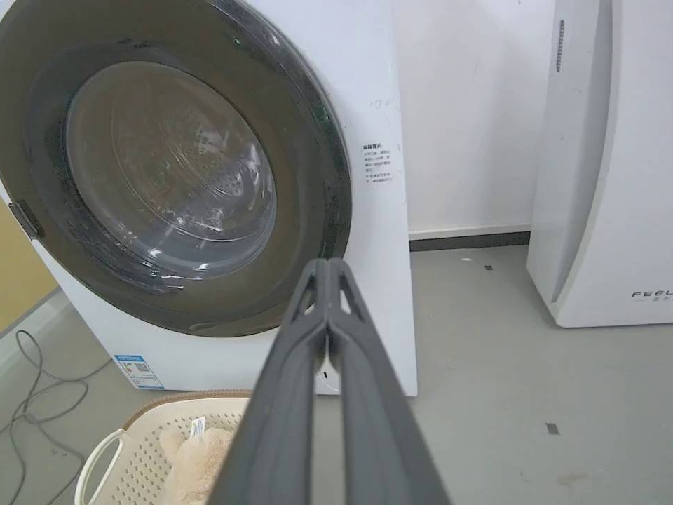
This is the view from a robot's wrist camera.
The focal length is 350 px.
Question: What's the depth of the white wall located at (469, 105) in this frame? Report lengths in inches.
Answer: I'd say 32.0 inches.

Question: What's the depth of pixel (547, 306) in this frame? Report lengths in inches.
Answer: I'd say 29.7 inches.

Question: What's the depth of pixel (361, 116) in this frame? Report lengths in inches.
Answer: I'd say 14.5 inches.

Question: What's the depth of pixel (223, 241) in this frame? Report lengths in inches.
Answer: I'd say 20.8 inches.

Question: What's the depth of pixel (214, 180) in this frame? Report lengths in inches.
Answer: I'd say 19.1 inches.

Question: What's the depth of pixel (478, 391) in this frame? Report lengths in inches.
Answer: I'd say 25.6 inches.

